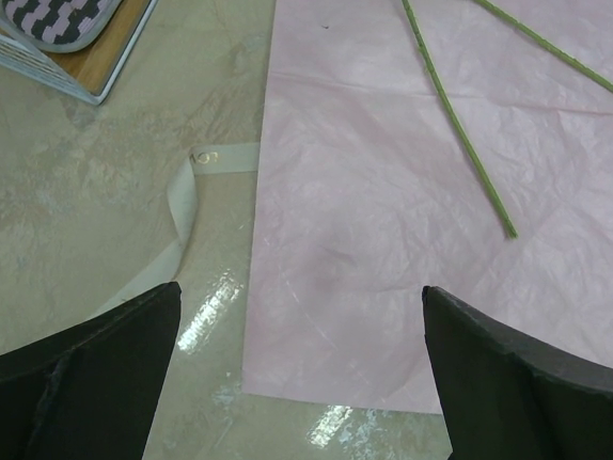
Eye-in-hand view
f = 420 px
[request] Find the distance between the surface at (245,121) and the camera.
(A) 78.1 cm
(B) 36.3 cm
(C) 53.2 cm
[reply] (B) 36.3 cm
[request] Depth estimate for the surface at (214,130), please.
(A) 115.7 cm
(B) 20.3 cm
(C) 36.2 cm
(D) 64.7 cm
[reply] (C) 36.2 cm
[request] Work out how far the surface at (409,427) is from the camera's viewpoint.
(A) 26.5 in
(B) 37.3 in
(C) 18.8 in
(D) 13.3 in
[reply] (D) 13.3 in
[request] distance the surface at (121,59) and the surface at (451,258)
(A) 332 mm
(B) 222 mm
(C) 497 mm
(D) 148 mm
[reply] (A) 332 mm
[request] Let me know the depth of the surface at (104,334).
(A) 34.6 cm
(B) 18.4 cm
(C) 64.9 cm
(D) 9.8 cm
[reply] (D) 9.8 cm
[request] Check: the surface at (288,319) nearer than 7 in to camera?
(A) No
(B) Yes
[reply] (A) No
